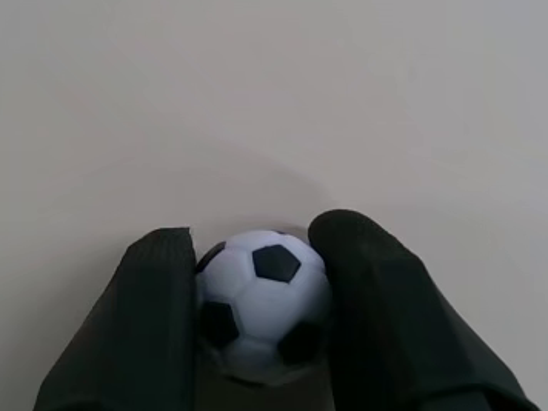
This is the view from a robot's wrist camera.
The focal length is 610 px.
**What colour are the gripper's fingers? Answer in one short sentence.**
The gripper's fingers are black.

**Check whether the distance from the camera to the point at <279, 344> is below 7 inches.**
Yes

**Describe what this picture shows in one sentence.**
Two dark gripper fingers hold a small black and white soccer ball in front of a plain, pale grey surface.

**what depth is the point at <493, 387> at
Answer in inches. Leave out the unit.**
2.5

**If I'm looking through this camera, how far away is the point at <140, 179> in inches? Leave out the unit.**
4.1

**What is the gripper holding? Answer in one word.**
Ball

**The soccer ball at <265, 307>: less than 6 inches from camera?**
Yes

